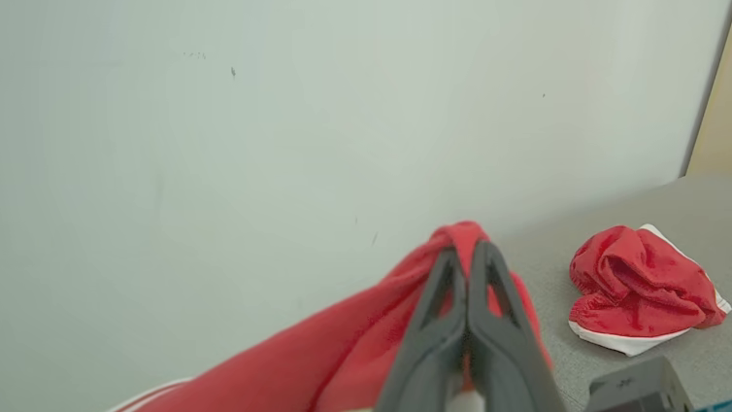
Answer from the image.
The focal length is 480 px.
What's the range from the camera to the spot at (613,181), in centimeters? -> 117.5
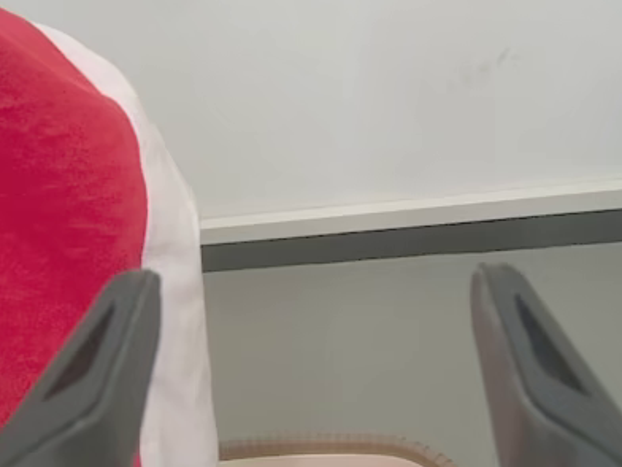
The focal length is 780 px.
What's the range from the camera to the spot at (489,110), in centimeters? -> 68.8
